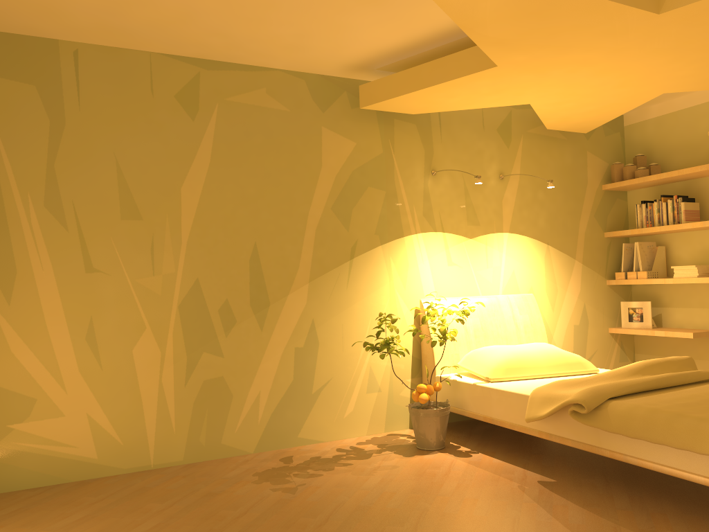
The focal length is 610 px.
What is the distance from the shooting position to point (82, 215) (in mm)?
3372

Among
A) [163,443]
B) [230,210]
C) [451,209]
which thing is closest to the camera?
[163,443]

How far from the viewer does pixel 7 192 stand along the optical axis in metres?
3.22

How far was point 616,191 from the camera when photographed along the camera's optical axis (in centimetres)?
524

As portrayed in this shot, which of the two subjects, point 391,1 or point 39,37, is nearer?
point 391,1

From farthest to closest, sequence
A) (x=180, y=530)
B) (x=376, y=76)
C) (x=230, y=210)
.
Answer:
1. (x=376, y=76)
2. (x=230, y=210)
3. (x=180, y=530)

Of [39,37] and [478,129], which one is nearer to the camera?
[39,37]

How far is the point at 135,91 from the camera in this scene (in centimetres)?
353

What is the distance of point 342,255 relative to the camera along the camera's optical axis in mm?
4065

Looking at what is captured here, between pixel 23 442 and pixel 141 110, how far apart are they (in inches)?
75.3

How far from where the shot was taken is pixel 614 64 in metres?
3.33

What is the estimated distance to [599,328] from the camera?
509cm

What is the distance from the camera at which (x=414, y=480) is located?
3129 millimetres

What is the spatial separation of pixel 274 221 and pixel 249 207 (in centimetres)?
18

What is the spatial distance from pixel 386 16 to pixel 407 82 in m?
0.57

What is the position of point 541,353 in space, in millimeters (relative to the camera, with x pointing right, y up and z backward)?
(1201, -562, -3939)

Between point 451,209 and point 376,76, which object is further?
point 451,209

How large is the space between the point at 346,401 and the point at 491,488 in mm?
1292

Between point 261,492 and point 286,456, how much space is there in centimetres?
65

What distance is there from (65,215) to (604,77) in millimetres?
3135

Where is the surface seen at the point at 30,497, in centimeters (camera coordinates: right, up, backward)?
(-162, -115, -306)

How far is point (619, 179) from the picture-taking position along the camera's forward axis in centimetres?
508

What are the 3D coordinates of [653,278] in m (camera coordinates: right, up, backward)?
(2.37, -0.10, -4.87)
